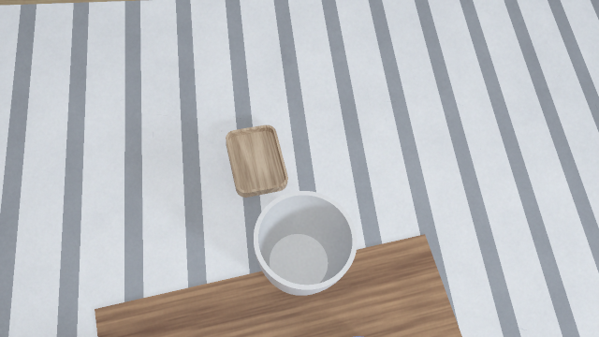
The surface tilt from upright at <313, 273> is 90°.
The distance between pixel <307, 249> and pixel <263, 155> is 11cm.
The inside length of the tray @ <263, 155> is 6cm.
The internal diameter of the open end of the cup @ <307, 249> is 8cm.
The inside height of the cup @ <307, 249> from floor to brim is 6cm.
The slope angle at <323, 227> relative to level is 77°.
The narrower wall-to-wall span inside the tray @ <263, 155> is 5cm.
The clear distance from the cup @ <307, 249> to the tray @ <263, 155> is 4cm.
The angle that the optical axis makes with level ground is 63°.
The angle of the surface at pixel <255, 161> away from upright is 90°.
